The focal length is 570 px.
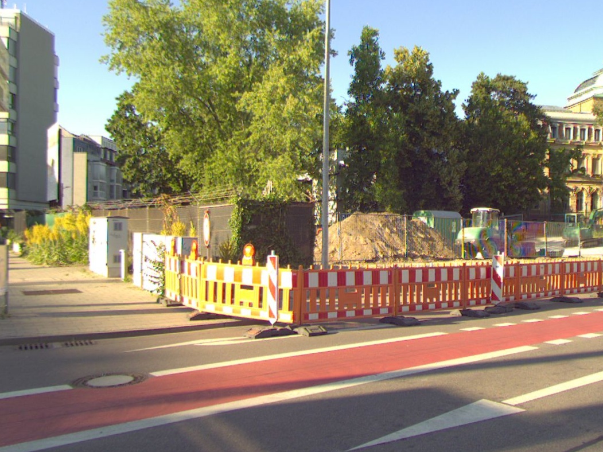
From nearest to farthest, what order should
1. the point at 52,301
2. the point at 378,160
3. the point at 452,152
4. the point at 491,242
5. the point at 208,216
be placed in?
the point at 52,301
the point at 208,216
the point at 491,242
the point at 378,160
the point at 452,152

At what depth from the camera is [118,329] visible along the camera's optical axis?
9.68 metres

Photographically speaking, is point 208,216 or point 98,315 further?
point 208,216

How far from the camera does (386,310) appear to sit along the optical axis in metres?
10.9

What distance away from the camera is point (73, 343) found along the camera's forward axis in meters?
9.12

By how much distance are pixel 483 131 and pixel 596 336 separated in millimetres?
47718

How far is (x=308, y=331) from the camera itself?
9375mm

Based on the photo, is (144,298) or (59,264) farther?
(59,264)

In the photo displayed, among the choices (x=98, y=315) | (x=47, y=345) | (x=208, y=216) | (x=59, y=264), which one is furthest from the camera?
(x=59, y=264)

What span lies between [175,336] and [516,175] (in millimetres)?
47962

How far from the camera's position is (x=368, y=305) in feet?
41.6

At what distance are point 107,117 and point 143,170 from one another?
536 cm

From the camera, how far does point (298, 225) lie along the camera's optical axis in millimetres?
16842

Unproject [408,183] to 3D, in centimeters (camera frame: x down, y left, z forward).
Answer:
(-379, -992, 5175)

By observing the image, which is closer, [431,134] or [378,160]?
[378,160]

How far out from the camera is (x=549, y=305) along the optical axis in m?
13.3

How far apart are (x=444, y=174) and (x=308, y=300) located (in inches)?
1514

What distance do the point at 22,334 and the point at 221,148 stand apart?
35.5m

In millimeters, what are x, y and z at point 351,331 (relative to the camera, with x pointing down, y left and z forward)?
(1732, -859, 9615)

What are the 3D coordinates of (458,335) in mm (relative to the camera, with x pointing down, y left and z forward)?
(1691, -2522, 8912)

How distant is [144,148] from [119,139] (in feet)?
20.1

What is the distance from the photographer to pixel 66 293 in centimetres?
1388

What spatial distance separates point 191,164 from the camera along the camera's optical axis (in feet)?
146
